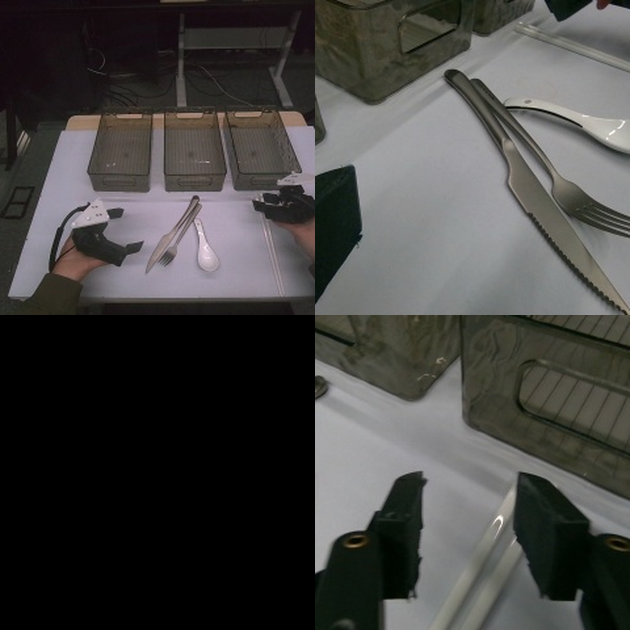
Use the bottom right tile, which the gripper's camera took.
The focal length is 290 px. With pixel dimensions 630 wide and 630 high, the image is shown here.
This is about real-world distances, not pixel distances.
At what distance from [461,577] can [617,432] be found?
0.12 meters

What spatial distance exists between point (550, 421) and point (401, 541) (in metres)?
0.10

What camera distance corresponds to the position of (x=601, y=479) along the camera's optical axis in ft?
0.49

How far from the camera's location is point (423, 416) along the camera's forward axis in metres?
0.18

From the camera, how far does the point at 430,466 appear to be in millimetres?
161

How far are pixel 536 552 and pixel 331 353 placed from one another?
0.19m

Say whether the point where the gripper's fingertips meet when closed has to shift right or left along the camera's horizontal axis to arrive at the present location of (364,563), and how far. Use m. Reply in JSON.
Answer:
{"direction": "left", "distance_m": 0.019}

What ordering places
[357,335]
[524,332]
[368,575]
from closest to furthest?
[368,575] < [524,332] < [357,335]

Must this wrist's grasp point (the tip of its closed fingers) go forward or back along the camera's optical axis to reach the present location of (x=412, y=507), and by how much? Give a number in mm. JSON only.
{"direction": "back", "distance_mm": 37}

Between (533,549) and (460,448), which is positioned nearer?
(533,549)

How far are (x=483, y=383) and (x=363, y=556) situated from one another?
0.344ft

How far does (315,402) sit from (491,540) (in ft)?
0.49

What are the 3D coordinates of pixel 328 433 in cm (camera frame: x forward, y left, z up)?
(17.2, 9.1, 2.5)

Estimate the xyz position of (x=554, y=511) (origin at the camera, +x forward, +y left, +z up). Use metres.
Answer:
(0.072, -0.020, -0.009)

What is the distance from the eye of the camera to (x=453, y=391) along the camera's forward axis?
0.624ft

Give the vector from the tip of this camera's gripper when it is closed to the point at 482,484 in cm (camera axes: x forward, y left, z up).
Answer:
(4.3, -0.9, 0.0)

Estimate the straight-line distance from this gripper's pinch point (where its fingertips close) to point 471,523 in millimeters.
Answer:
37

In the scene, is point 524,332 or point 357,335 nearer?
point 524,332

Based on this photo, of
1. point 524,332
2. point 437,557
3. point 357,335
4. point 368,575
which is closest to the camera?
point 368,575

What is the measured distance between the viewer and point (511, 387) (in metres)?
0.13

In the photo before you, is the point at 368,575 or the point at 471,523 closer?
the point at 368,575

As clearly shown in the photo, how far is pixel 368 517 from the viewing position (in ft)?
0.48

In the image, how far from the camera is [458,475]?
158mm

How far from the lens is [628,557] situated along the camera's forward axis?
65 millimetres

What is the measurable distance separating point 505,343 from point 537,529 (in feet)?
0.26

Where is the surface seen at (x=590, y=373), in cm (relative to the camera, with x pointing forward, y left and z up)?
(10.9, -4.2, 3.6)

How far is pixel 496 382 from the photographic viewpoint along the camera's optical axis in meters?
0.14
